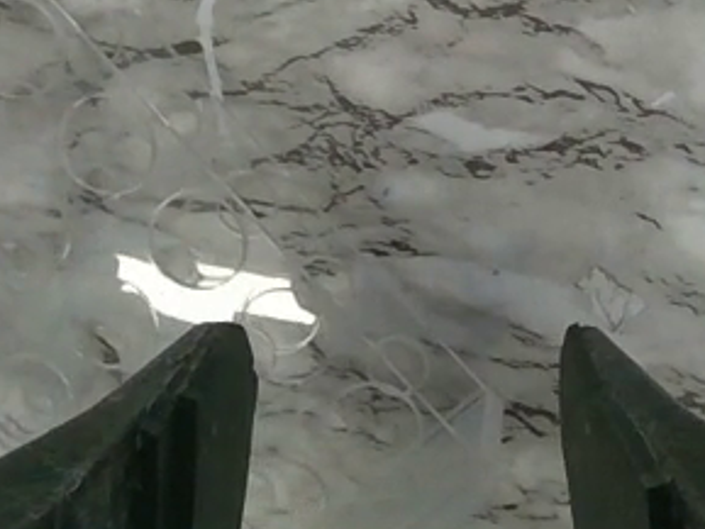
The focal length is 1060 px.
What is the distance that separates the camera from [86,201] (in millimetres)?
192

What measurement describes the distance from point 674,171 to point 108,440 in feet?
0.36

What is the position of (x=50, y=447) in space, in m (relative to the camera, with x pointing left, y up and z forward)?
(0.028, -0.017, 0.103)

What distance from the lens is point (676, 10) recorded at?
0.546 ft

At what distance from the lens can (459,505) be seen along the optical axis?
7.66 inches

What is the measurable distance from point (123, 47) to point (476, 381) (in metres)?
0.09

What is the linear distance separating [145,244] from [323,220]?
0.107ft

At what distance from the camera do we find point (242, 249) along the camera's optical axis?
0.19 metres

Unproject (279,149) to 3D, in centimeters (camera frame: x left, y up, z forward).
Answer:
(1.2, 2.0, 18.4)

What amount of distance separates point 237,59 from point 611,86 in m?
0.06

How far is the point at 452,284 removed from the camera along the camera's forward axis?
18.4 cm

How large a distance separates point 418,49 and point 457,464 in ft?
0.24

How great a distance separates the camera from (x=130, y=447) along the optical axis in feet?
0.33

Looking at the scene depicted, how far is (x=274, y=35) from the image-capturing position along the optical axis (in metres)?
0.18

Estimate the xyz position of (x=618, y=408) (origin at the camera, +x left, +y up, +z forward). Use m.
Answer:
(-0.027, -0.014, 0.105)

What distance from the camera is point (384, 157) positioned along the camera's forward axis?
0.594ft

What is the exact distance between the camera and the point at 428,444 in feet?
0.63
